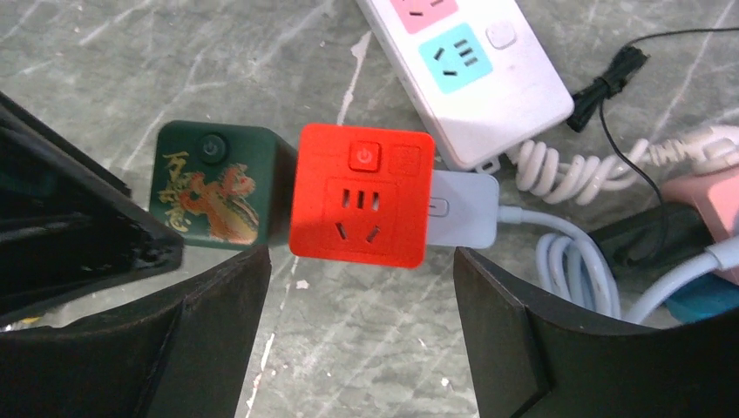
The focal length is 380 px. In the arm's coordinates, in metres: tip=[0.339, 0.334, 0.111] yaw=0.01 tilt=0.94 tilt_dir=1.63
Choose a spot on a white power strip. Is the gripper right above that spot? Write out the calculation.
White power strip: at (478, 76)
Where the gripper would land: (365, 253)
Gap right in the picture ~ 0.061 m
Gap up in the picture ~ 0.100 m
Picture right, in the arm's axes = (cos(yaw), sin(yaw)) = (cos(0.01), sin(0.01)) = (1.000, 0.010)
Picture up, in the arm's axes = (-sin(yaw), cos(yaw)) = (-0.010, 1.000)
Move = gap right * picture right + gap up * picture up = 0.061 * (1.000, 0.010) + 0.100 * (-0.010, 1.000) = (0.060, 0.101) m
Target = tip + move = (0.339, 0.334) + (0.060, 0.101) = (0.399, 0.435) m
Distance to move = sqrt(0.060**2 + 0.101**2) = 0.117 m
Lined up (within 0.02 m)? 0.117 >= 0.02, so no
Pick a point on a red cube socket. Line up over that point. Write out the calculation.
Red cube socket: at (365, 165)
Where the gripper would land: (365, 253)
Gap right in the picture ~ 0.000 m
Gap up in the picture ~ 0.037 m
Picture right, in the arm's axes = (cos(yaw), sin(yaw)) = (cos(0.01), sin(0.01)) = (1.000, 0.010)
Picture up, in the arm's axes = (-sin(yaw), cos(yaw)) = (-0.010, 1.000)
Move = gap right * picture right + gap up * picture up = 0.000 * (1.000, 0.010) + 0.037 * (-0.010, 1.000) = (0.000, 0.037) m
Target = tip + move = (0.339, 0.334) + (0.000, 0.037) = (0.339, 0.371) m
Distance to move = sqrt(0.000**2 + 0.037**2) = 0.037 m
Lined up before moving (within 0.02 m)? 0.037 >= 0.02, so no
